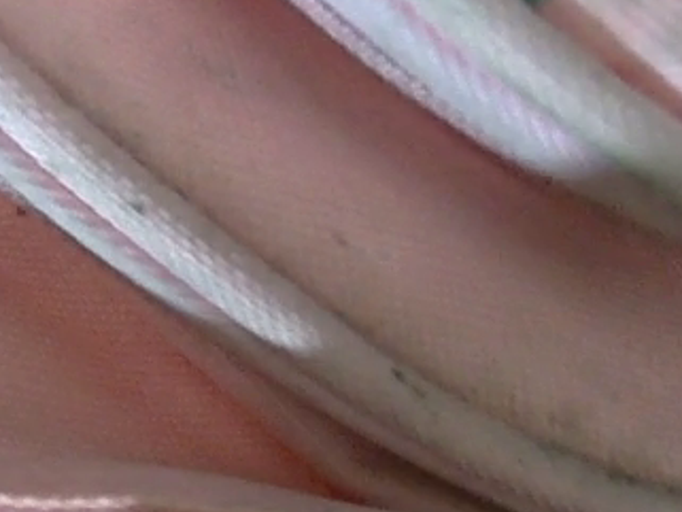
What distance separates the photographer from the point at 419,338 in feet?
0.208

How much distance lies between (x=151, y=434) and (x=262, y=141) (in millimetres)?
24

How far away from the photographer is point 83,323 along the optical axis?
6.4 cm

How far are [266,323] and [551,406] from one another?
0.074ft

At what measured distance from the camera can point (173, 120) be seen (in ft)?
0.201

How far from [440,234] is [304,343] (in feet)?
0.044

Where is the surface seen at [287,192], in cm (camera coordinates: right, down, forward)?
(-0.4, -0.5, 6.3)

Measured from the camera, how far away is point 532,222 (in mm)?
68

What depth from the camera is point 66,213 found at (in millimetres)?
61

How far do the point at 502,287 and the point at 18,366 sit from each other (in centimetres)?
3.8

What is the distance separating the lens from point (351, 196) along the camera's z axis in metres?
0.064

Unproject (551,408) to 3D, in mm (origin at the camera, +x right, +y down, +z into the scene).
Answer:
(16, 12, 65)

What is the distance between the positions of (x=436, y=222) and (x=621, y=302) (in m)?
0.017

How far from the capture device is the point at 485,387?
0.210 feet

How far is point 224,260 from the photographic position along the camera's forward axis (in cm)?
6.1

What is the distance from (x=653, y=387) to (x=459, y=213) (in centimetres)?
2.0

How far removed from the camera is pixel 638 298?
0.227 ft

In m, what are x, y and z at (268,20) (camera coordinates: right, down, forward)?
(-0.006, -0.018, 0.065)
